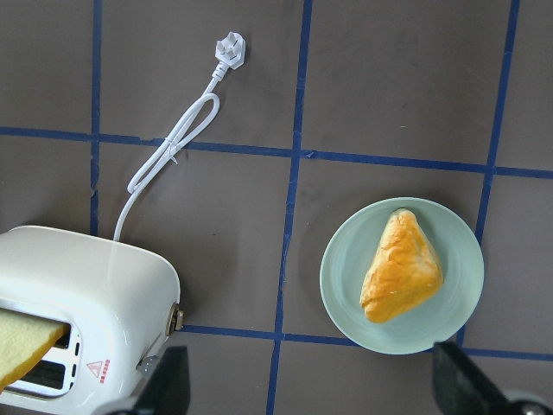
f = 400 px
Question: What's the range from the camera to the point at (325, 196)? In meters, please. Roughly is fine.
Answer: Estimated at 0.49m.

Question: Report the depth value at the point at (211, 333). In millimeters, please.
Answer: Roughly 525mm from the viewpoint.

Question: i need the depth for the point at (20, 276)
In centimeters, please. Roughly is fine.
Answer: The depth is 36cm.

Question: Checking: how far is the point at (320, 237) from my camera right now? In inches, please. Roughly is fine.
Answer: The camera is 20in from the point at (320, 237).

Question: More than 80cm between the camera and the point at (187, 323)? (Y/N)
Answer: N

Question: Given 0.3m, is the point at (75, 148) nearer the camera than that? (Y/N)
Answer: N

